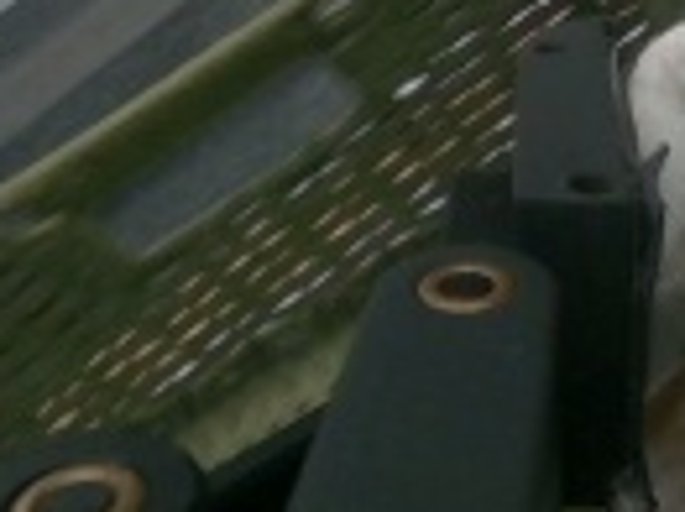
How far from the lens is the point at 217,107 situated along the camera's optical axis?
312 millimetres

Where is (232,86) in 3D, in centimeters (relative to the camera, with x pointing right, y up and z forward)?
(-2.7, 4.5, 30.9)

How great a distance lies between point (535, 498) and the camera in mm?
60

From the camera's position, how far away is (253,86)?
31.0cm

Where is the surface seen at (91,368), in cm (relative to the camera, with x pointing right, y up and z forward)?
(-7.3, -3.3, 37.2)

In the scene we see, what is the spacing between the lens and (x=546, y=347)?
0.231ft

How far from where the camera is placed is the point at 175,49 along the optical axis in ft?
4.95

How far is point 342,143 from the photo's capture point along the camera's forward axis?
1.104 ft

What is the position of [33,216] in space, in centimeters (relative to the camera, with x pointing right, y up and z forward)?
(-7.9, 1.1, 32.4)

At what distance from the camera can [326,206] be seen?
1.162 feet

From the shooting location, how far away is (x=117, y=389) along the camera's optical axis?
385 mm

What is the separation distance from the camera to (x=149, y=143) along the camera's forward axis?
1.043 ft

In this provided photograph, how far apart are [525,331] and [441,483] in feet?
0.05

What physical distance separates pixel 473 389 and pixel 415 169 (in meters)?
0.29
